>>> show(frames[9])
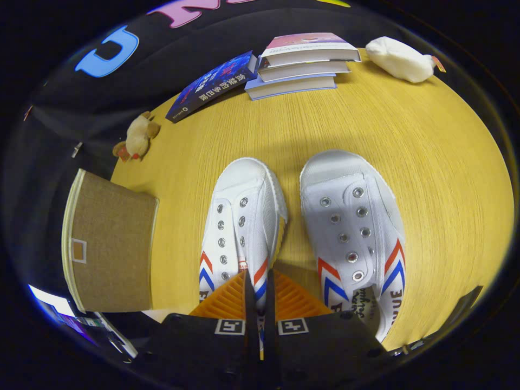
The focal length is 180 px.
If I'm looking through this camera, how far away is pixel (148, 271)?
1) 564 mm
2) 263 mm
2) 263 mm

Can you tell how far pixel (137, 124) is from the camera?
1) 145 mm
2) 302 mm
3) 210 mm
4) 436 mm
4) 436 mm

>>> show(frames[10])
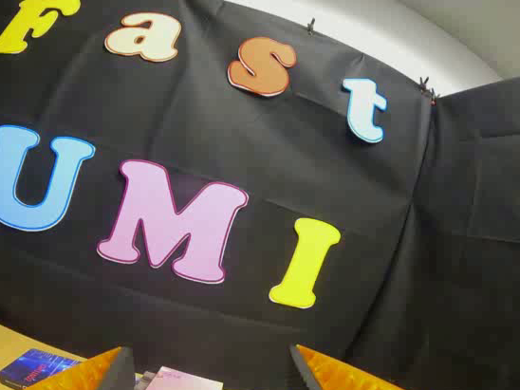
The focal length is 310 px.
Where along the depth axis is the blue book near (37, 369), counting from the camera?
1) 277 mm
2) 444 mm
2) 444 mm

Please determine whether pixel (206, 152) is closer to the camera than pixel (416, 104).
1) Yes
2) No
1) Yes

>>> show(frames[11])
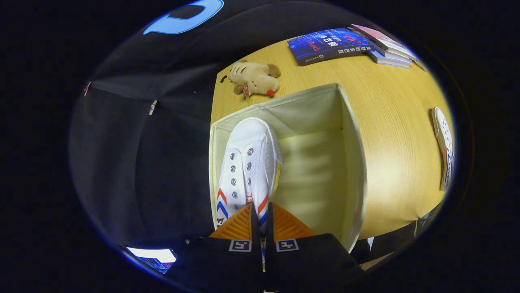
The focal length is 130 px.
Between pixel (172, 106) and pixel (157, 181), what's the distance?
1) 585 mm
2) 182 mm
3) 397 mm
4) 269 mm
1) 585 mm

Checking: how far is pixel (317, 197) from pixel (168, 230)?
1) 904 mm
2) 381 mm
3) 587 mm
1) 904 mm

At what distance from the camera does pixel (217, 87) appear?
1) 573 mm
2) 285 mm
1) 573 mm

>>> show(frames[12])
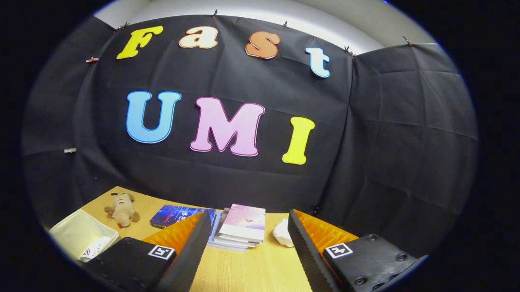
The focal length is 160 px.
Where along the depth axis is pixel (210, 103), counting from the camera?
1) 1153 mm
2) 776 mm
2) 776 mm

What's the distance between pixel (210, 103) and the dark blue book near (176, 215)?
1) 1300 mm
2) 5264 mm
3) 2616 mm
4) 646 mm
4) 646 mm

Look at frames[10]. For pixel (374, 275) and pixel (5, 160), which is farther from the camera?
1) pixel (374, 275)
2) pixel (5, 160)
1) pixel (374, 275)

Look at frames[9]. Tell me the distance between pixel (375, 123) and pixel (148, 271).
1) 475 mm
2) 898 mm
1) 475 mm

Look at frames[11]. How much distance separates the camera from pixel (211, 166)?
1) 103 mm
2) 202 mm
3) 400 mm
2) 202 mm

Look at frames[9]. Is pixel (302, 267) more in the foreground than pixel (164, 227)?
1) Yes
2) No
1) Yes

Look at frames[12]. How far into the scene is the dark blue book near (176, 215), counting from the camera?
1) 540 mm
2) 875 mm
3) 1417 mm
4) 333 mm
1) 540 mm

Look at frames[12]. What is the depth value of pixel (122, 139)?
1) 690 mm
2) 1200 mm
1) 690 mm

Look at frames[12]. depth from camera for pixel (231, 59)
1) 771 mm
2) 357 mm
1) 771 mm

